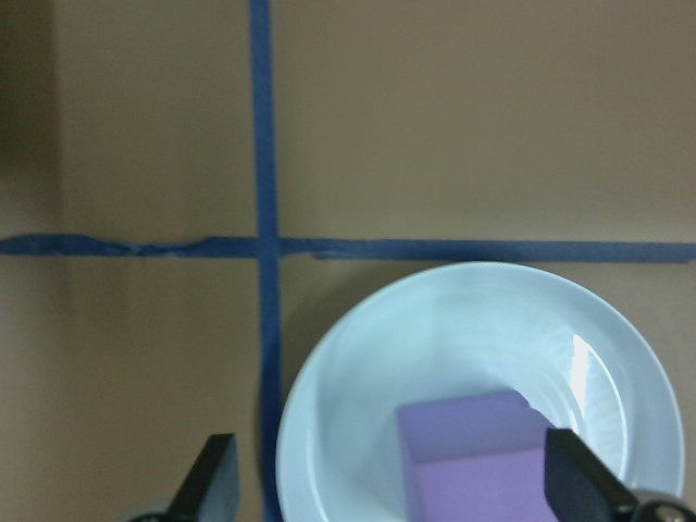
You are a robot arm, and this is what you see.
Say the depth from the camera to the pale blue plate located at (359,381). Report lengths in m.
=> 0.252 m or so.
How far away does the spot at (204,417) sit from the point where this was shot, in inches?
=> 9.8 in.
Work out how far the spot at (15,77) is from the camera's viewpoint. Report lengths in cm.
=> 23.3 cm, roughly.
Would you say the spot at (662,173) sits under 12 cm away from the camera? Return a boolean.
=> false
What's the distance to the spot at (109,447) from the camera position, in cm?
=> That's 24.7 cm.
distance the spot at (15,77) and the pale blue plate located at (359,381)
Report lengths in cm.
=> I get 21.7 cm.
